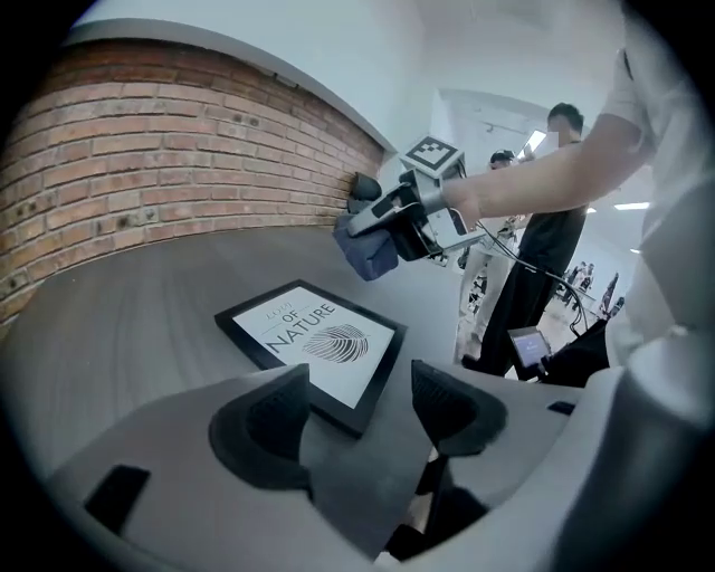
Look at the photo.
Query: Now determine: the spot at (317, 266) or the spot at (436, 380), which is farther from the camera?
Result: the spot at (317, 266)
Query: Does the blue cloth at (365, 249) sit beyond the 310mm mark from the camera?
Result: no
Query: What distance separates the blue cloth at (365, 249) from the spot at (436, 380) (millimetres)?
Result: about 190mm
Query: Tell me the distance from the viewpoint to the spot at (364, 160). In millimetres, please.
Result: about 1058mm
